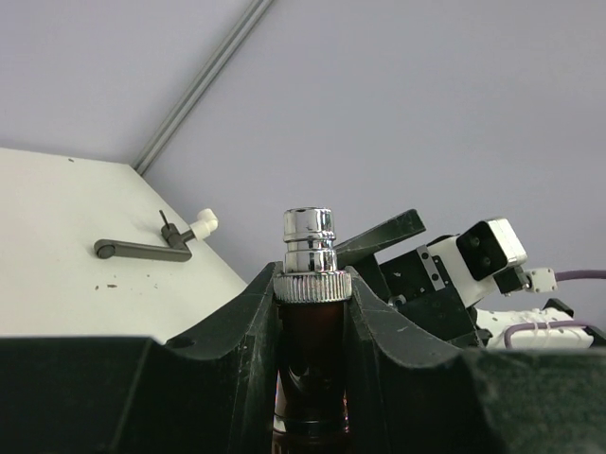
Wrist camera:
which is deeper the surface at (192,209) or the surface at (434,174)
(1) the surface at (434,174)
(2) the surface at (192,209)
(2)
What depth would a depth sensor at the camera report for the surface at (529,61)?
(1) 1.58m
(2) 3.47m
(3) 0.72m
(3)
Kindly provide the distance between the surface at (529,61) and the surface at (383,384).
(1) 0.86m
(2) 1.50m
(1)
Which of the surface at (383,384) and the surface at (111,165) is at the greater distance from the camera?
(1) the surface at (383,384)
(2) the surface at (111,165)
(2)
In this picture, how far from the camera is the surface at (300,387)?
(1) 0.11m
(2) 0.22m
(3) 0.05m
(1)
